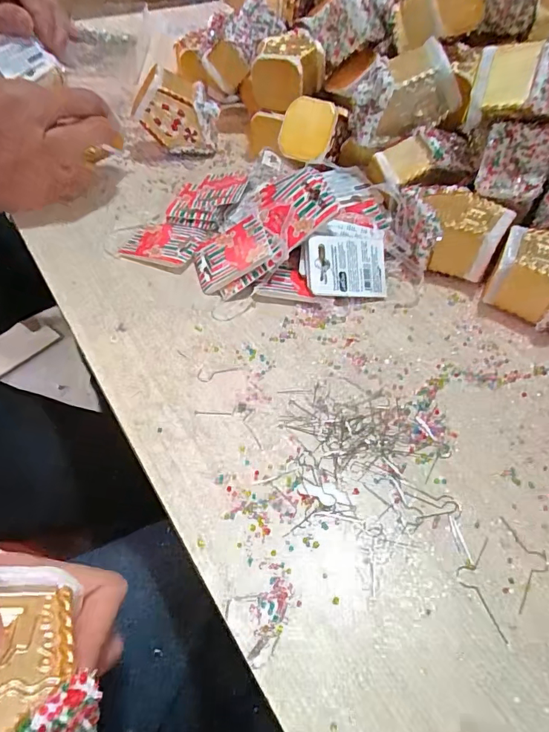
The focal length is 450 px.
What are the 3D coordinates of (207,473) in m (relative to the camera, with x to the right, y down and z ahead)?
(-0.036, 0.057, 0.237)

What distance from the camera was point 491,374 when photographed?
0.288 meters

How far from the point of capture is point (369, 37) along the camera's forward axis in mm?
400

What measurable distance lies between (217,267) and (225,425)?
13.0 cm

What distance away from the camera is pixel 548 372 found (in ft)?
0.953

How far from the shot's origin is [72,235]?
1.210ft

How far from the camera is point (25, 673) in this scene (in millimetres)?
142

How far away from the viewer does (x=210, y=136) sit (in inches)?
17.50

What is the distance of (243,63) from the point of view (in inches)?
18.02

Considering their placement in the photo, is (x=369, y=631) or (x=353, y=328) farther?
(x=353, y=328)

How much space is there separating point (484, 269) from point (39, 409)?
457mm

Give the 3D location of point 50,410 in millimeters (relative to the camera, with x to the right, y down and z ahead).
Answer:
(-247, 49, 492)

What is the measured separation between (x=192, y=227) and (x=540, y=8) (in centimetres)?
36.7

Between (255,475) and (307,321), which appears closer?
(255,475)

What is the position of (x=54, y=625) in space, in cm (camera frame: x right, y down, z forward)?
(-7.7, 9.0, 15.6)

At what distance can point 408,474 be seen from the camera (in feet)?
0.793

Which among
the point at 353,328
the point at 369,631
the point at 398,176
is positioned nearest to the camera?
the point at 369,631

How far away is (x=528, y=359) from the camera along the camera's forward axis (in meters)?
0.297

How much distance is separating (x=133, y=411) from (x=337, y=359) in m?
0.130

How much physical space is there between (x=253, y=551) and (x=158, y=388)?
11.3cm

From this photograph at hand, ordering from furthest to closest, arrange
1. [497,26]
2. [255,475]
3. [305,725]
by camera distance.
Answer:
[497,26]
[255,475]
[305,725]

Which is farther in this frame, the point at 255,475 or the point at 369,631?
the point at 255,475

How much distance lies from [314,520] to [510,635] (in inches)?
3.78
